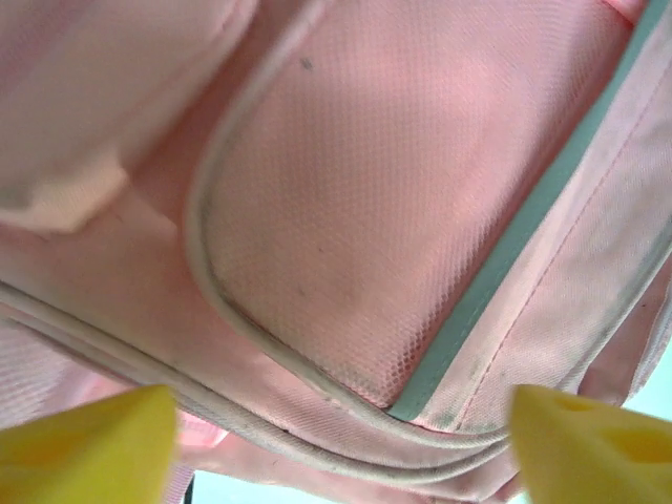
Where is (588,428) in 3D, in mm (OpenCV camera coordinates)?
(44, 30, 71)

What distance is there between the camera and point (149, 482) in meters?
0.082

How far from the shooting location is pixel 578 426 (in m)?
0.072

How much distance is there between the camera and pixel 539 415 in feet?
0.272

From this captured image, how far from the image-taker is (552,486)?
0.258ft

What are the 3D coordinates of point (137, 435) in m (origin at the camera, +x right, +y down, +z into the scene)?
(-0.036, 0.033, 0.076)

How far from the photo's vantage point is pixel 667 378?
0.322 metres

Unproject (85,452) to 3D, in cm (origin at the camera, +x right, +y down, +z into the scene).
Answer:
(-3.8, 3.0, 6.3)

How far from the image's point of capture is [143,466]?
7.9cm

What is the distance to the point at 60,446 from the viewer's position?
2.68 inches

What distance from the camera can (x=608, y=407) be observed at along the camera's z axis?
7.9 centimetres

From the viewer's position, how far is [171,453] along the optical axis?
9.3cm
